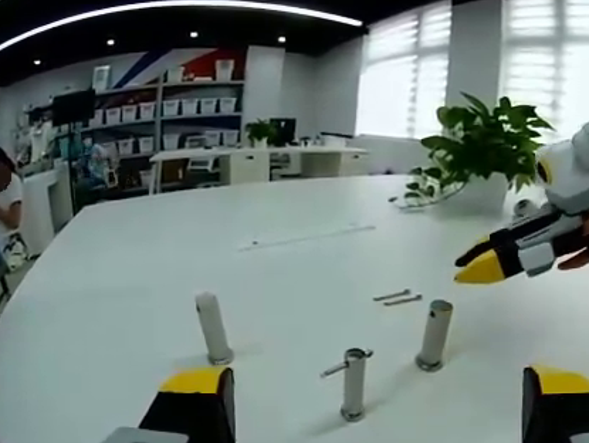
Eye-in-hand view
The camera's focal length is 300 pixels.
the surface at (417, 305) depth: 322 mm
the surface at (376, 189) vs the surface at (442, 257) nearer camera: the surface at (442, 257)
the surface at (433, 80) depth (from camera): 2863 mm
